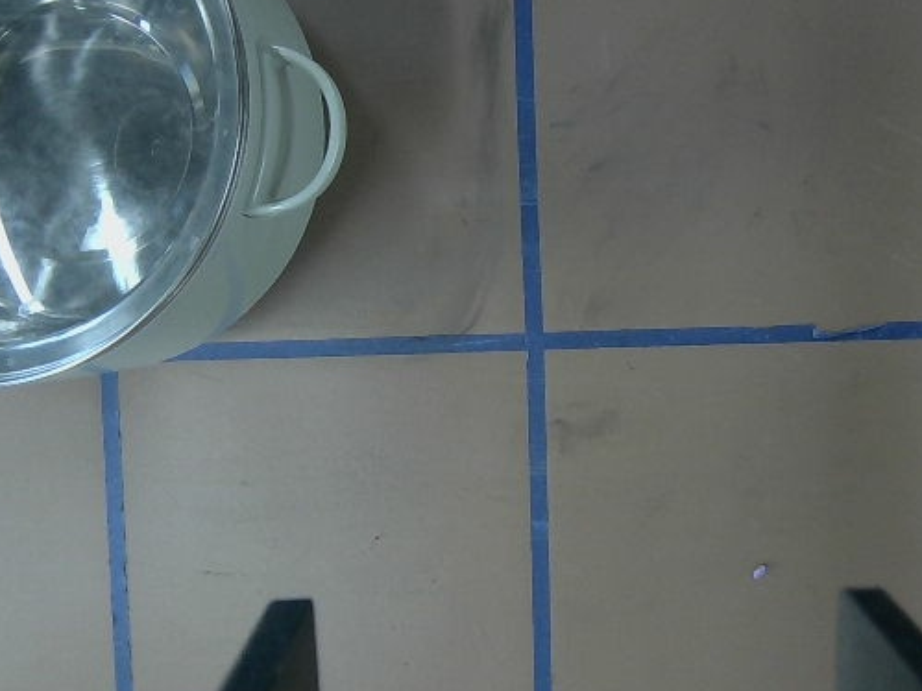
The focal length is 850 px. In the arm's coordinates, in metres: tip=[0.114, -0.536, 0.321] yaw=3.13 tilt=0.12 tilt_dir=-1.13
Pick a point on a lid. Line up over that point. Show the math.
Lid: at (78, 82)
Going straight down, the gripper lands at: (561, 408)
Error right in the picture: about -0.228 m
Error up in the picture: about 0.169 m
Picture right, in the arm's axes = (cos(yaw), sin(yaw)) = (cos(3.13), sin(3.13)) = (-1.000, 0.012)
Picture up, in the arm's axes = (-sin(yaw), cos(yaw)) = (-0.012, -1.000)
Move = error right * picture right + error up * picture up = -0.228 * (-1.000, 0.012) + 0.169 * (-0.012, -1.000) = (0.226, -0.172) m
Target = tip + move = (0.114, -0.536) + (0.226, -0.172) = (0.340, -0.708) m
Distance to move = sqrt(0.226^2 + (-0.172)^2) = 0.284 m
Already lined up (within 0.02 m)? 0.284 >= 0.02, so no
